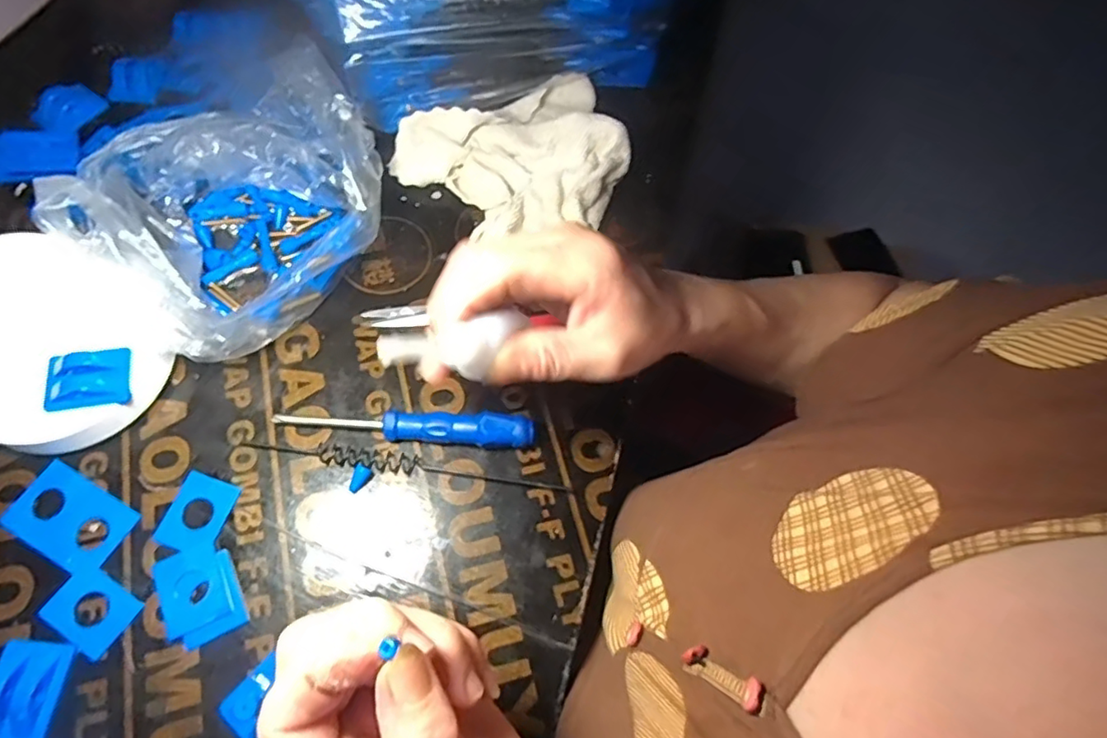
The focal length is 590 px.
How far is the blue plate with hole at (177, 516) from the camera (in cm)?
32.8
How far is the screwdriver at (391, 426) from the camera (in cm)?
34.7
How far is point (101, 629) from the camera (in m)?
0.304
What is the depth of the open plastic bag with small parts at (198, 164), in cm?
36.0
